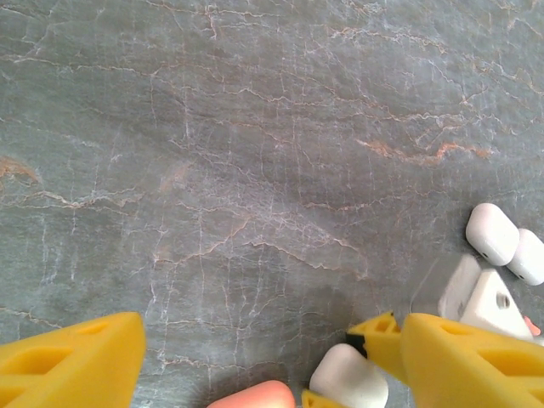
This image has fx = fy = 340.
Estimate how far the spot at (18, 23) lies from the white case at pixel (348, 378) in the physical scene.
10.8in.
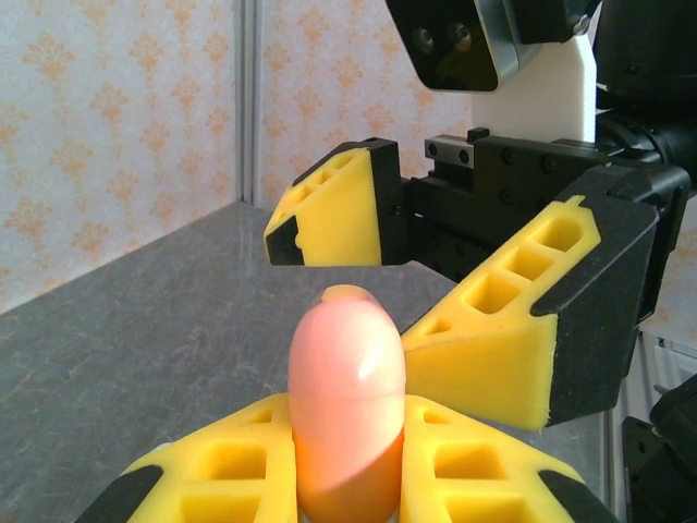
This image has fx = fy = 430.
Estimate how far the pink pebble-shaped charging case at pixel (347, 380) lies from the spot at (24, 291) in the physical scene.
26.3in.
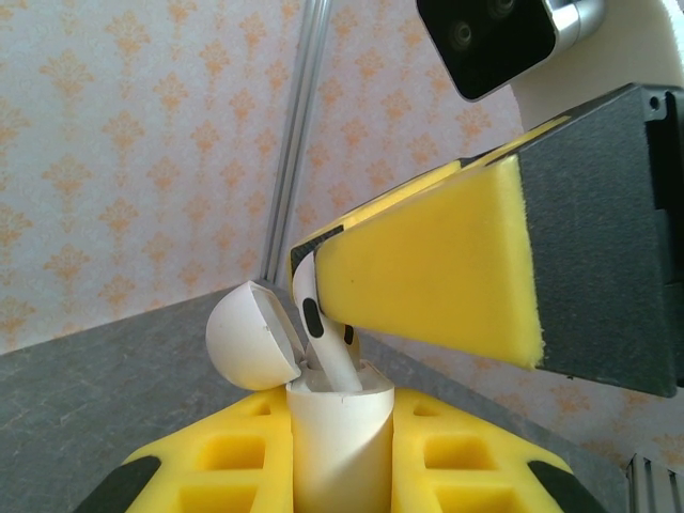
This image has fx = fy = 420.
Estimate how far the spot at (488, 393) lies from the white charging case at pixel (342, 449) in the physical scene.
28.9in.
